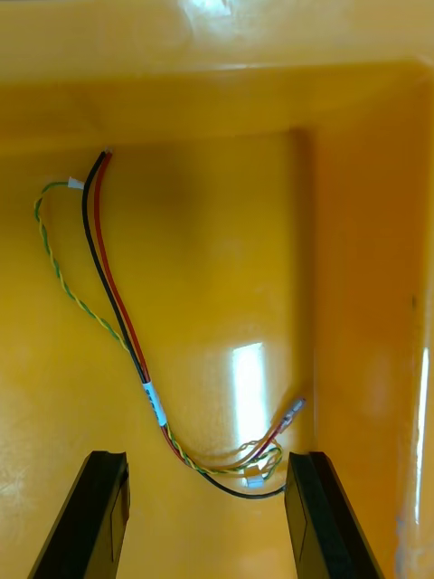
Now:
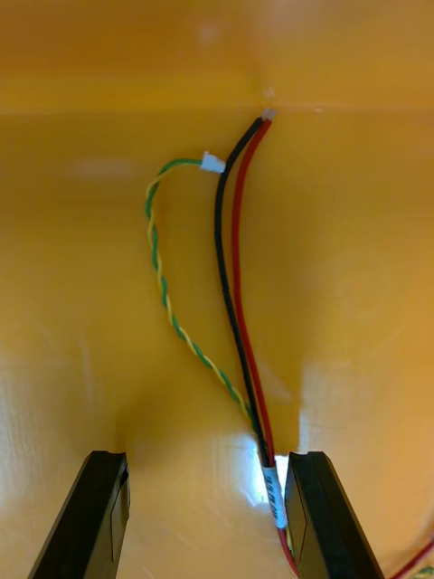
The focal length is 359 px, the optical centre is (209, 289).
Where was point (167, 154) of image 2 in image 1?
[46, 179]
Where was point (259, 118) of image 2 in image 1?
[103, 152]
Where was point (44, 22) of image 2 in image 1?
out of view
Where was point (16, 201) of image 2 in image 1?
out of view
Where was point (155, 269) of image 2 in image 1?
[48, 254]
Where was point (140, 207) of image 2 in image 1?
[33, 215]
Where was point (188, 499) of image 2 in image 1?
[94, 410]
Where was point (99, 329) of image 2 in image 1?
[16, 296]
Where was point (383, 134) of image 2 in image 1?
[188, 155]
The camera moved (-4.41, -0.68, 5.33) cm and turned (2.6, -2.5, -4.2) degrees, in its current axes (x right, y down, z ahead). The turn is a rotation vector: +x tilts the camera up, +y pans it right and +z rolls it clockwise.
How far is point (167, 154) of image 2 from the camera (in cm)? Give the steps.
Match in image 1: (46, 179)
Lens distortion: small
Corrected for the turn = (46, 179) rotated by (-2.6, 2.5, 4.2) degrees = (74, 188)
Disparity in x = 74 - 167 = -93 px
Pixels from centre = 74 - 209 = -135 px
Depth = (focal length * move right - pixels from centre * move ahead) / disparity = (359 * (-4.41) - (-135) * 5.33) / (-93) = (-1583.19 - (-719.55)) / (-93) = -863.64 / (-93) = 9.3 cm
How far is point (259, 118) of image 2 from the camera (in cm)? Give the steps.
Match in image 1: (103, 152)
Lens distortion: small
Corrected for the turn = (103, 152) rotated by (-2.6, 2.5, 4.2) degrees = (131, 165)
Disparity in x = 131 - 259 = -128 px
Pixels from centre = 131 - 209 = -78 px
Depth = (focal length * move right - pixels from centre * move ahead) / disparity = (359 * (-4.41) - (-78) * 5.33) / (-128) = (-1583.19 - (-415.74)) / (-128) = -1167.45 / (-128) = 9.1 cm
